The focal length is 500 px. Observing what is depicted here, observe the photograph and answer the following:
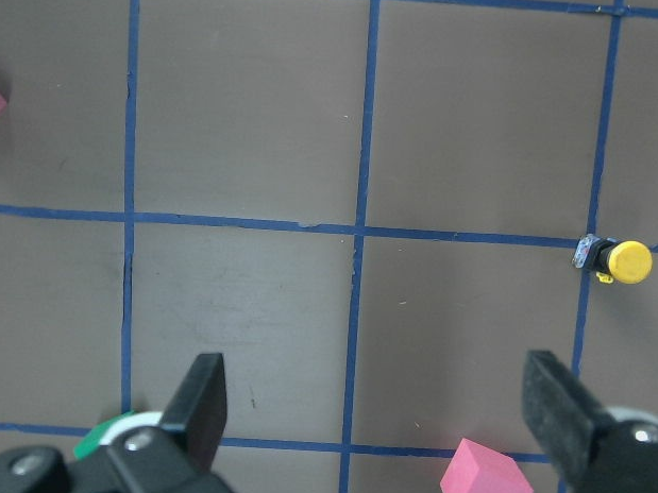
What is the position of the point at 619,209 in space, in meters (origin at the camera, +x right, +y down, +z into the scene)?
(0.299, -0.038, 0.505)

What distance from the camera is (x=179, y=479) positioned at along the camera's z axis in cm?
8.2

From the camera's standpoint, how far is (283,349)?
1.728ft

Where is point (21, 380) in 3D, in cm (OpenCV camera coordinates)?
(-32.8, 14.4, 53.6)

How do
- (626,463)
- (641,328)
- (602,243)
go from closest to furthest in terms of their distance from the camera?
(626,463), (602,243), (641,328)

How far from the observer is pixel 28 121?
506 mm

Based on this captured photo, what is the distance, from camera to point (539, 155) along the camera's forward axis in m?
0.500

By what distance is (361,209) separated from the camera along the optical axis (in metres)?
0.509

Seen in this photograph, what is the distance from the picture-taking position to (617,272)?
436mm

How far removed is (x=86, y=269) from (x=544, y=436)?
50.0 centimetres

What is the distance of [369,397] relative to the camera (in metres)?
0.531

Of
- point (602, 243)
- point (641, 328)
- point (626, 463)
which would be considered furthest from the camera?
point (641, 328)

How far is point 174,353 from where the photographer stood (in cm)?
52.9

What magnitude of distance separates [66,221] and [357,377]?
343 mm

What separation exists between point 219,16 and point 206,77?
6.0cm

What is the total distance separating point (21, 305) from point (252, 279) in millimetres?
244

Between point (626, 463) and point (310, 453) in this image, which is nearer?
point (626, 463)

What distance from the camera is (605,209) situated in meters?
0.505

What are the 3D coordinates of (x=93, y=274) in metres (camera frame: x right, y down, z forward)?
(-0.245, 0.029, 0.522)

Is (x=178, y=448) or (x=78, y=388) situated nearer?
(x=178, y=448)

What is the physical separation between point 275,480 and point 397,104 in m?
0.419

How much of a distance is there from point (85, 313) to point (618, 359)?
564mm
